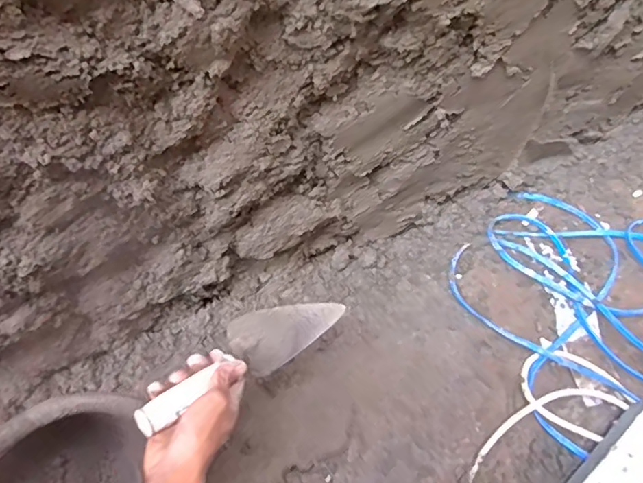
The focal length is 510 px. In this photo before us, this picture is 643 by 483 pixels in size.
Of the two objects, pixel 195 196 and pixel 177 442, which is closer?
pixel 177 442

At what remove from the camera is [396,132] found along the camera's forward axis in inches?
27.00

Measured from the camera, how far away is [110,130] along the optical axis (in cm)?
47.9

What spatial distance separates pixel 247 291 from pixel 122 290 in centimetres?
20.0

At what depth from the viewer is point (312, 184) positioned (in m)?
0.697

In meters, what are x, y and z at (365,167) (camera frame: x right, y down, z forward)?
(0.061, -0.103, 0.708)

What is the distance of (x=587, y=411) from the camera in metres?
0.774

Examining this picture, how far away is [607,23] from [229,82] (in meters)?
0.555

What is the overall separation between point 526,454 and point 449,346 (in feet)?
0.614

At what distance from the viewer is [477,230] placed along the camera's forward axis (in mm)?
916

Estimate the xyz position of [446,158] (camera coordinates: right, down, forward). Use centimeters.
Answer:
(19.4, -12.8, 79.2)

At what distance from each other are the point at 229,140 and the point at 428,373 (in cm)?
46.8

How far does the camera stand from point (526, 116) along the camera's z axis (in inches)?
31.85

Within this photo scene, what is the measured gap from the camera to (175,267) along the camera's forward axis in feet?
2.240

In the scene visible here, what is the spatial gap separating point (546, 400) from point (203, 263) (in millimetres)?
532

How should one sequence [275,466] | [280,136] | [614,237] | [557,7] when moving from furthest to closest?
[614,237] > [275,466] > [557,7] > [280,136]

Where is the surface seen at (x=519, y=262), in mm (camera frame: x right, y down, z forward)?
(342, 36, 881)

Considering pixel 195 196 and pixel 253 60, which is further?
pixel 195 196

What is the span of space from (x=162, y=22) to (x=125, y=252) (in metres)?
0.302

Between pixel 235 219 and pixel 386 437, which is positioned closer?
pixel 235 219

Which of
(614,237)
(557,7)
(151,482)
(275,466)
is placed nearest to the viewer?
(151,482)

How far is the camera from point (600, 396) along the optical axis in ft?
2.549

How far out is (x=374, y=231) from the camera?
2.796 ft
